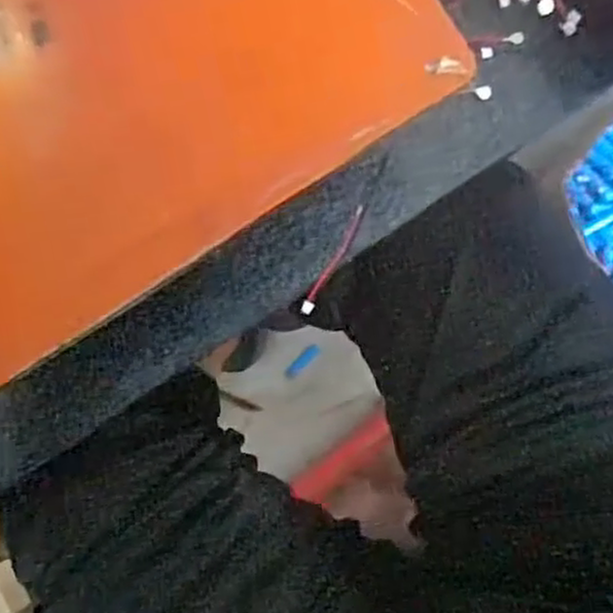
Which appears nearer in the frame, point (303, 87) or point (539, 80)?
point (303, 87)

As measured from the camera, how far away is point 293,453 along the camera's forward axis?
99.6 centimetres

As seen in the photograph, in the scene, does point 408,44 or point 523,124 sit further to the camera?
point 523,124

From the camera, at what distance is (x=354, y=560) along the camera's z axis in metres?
0.469

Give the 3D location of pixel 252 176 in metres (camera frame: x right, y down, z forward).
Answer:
(-0.018, -0.042, 0.243)

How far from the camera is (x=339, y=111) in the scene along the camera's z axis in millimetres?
242

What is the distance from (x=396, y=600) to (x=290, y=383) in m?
0.671

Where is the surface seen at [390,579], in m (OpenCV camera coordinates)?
(0.052, 0.170, 0.459)

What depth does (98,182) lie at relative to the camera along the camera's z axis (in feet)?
0.794

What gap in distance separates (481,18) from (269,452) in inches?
28.84

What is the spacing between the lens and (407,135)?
34.7 centimetres

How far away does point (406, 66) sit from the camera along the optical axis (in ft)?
0.782

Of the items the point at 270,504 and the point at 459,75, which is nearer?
the point at 459,75

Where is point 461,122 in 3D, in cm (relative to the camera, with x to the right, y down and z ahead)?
(7.0, -8.4, 34.6)

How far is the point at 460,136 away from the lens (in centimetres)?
34.6

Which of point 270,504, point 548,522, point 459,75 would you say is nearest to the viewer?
point 459,75

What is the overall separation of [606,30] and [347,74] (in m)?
0.168

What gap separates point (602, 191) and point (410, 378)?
445 mm

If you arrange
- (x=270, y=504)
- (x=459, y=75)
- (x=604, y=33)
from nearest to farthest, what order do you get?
1. (x=459, y=75)
2. (x=604, y=33)
3. (x=270, y=504)

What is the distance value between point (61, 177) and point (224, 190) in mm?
53

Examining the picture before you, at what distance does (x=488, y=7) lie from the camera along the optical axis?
34.4 cm

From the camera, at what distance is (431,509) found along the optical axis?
1.551 feet

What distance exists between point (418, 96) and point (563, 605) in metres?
0.321
